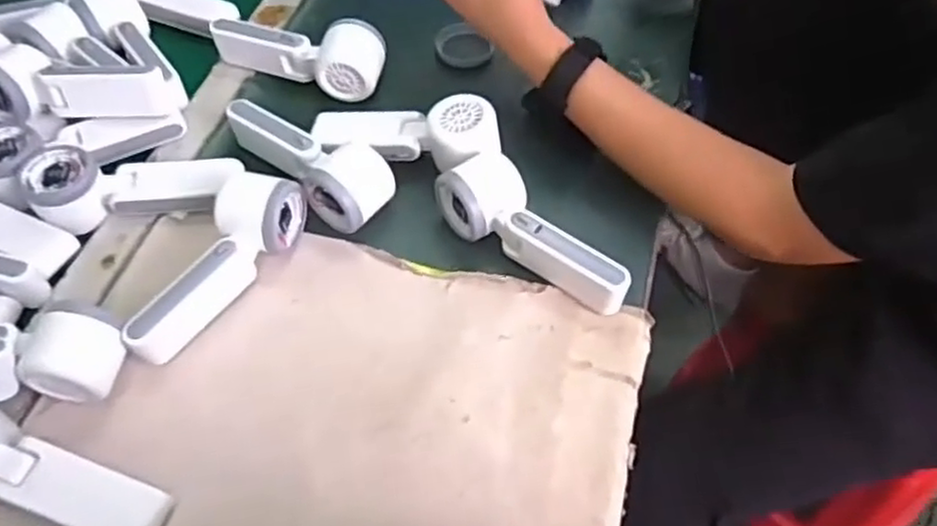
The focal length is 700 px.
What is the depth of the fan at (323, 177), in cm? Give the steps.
Edges: (235, 99), (368, 220)
Real size ≈ 15.3 cm
Size in the image = √((368 - 235)² + (220 - 99)²) = 180 px
Distance = focal length · real size / size in the image = 700 · 15.3 / 180 = 59.5 cm
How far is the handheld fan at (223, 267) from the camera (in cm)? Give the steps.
Edges: (284, 178), (153, 364)
Real size ≈ 17.3 cm
Size in the image = √((284 - 153)² + (364 - 178)²) = 228 px
Distance = focal length · real size / size in the image = 700 · 17.3 / 228 = 53.1 cm
